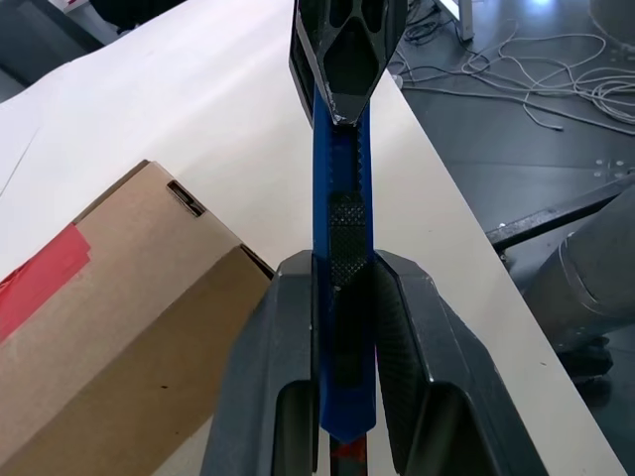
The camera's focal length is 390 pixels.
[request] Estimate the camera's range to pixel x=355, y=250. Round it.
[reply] Pixel x=355, y=250 sits 4 inches from the camera.
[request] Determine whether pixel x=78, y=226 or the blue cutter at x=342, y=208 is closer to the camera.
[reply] Between the blue cutter at x=342, y=208 and pixel x=78, y=226, the nearer to the camera turns out to be the blue cutter at x=342, y=208.
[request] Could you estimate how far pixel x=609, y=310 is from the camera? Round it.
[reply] The camera sees pixel x=609, y=310 at a depth of 14 inches.
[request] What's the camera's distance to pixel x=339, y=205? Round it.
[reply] The range from the camera to pixel x=339, y=205 is 4 inches.
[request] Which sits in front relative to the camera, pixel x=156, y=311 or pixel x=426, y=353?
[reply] Pixel x=156, y=311 and pixel x=426, y=353 differ in depth, and the closer of them is pixel x=426, y=353.
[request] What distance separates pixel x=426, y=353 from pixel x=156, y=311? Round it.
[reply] As the crow flies, pixel x=426, y=353 to pixel x=156, y=311 is 3 inches.
